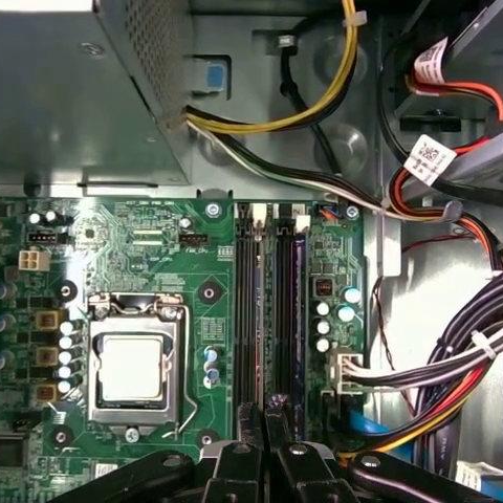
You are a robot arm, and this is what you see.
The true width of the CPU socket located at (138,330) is 4.7cm.
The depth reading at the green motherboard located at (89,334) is 21.2cm.
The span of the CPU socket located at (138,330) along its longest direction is 6.8cm.
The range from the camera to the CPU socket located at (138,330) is 21.1cm.
